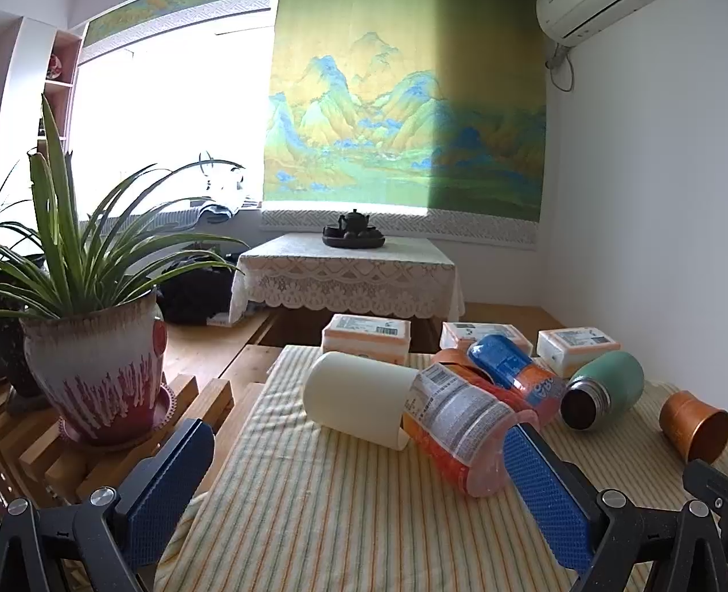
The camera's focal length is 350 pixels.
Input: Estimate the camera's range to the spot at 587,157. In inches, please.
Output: 52.7
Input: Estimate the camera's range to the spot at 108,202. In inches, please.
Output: 11.1
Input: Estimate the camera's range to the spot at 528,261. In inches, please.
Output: 69.9
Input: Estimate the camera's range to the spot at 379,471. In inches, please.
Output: 10.7
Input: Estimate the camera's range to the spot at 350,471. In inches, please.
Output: 10.6
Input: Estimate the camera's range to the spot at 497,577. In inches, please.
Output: 6.5
